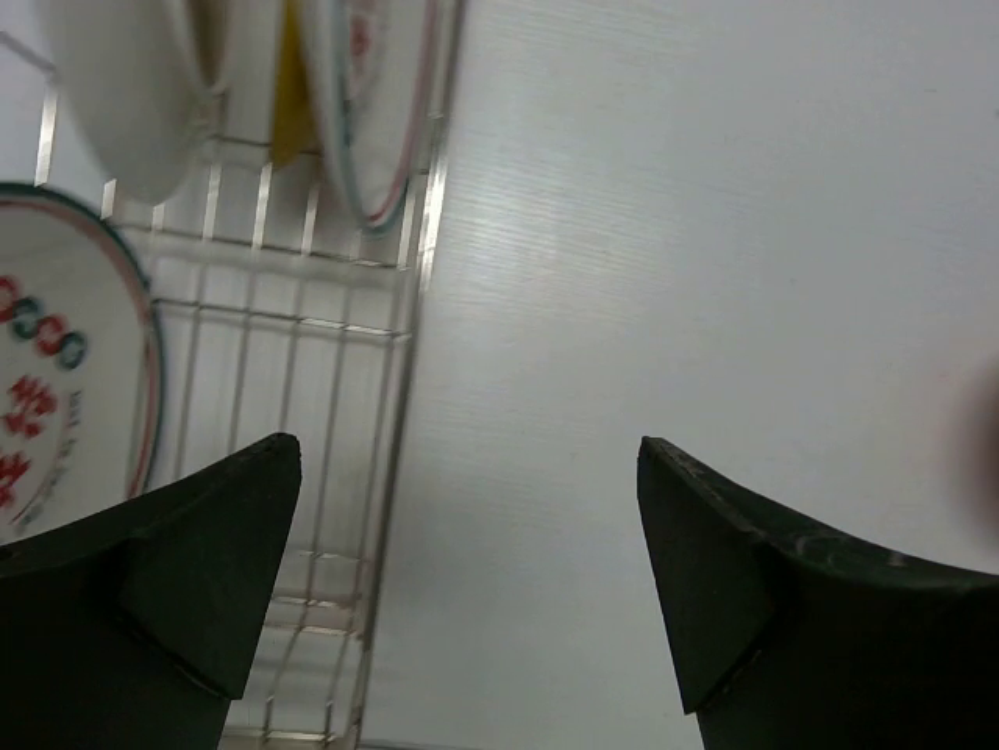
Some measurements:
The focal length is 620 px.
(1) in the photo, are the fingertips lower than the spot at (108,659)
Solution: No.
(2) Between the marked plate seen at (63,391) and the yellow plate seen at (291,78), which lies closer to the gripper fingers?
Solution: The yellow plate.
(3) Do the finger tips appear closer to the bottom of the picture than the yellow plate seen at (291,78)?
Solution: Yes.
